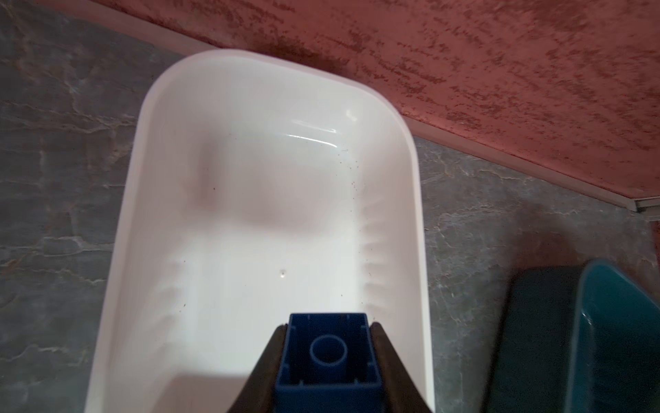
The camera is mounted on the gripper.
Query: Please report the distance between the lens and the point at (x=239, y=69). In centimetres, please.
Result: 13.8
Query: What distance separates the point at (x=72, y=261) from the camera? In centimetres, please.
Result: 14.5
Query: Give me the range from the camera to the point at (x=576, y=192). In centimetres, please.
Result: 33.8
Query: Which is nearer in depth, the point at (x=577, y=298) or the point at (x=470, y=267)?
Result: point at (x=577, y=298)
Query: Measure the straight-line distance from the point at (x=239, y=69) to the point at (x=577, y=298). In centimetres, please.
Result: 30.5
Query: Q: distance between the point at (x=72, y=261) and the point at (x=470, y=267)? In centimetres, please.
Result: 33.0
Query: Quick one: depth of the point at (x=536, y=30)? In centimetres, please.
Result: 16.8
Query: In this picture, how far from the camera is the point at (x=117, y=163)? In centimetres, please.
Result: 16.2
